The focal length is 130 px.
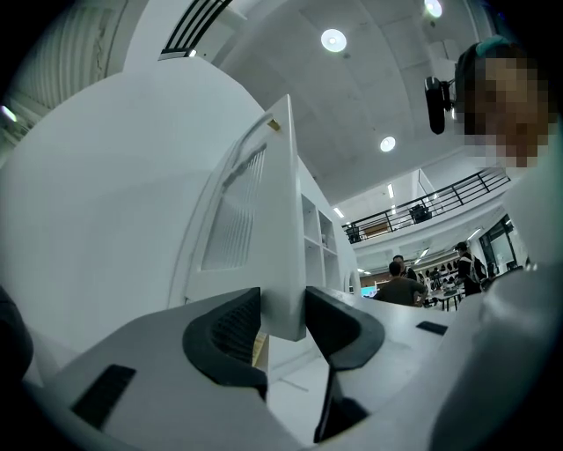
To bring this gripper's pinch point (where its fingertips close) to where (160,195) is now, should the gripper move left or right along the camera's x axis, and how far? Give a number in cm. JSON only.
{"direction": "left", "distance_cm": 54.6}

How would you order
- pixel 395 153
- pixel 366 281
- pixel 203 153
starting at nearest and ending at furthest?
pixel 203 153 → pixel 395 153 → pixel 366 281

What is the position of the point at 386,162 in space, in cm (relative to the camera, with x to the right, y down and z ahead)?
(427.6, -252.8, 422.3)

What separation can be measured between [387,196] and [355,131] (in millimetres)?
3282

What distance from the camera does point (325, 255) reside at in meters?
1.007

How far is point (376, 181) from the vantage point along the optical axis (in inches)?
193.99

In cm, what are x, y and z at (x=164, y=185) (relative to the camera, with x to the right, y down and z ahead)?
(-54.1, -18.8, 49.6)

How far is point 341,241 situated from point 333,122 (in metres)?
4.399

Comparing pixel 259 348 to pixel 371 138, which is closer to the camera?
pixel 259 348

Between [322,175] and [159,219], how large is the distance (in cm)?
611.1

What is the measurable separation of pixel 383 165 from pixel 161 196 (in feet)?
21.467

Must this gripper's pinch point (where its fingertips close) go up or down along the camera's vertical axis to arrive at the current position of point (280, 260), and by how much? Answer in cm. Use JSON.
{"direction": "up", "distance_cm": 2.4}

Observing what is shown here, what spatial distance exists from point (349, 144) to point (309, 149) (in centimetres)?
158.3

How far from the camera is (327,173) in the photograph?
17.943ft

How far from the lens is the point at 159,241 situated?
42.6cm

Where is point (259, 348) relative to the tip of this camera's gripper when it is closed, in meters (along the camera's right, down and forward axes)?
(-0.072, 0.322, 0.207)

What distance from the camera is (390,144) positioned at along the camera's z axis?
10.367 ft

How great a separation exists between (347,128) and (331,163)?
5.021 feet

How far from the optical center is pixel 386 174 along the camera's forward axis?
456.6cm

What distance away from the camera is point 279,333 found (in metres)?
0.088

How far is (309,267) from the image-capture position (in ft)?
2.758

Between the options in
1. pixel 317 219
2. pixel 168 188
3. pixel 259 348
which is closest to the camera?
pixel 259 348

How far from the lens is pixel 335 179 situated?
5558 mm

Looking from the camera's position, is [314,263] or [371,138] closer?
[314,263]

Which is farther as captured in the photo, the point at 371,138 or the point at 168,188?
the point at 371,138

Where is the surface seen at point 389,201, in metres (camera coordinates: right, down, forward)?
(5.159, -1.139, 5.227)

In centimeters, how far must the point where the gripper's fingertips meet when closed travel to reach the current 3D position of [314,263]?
77.5
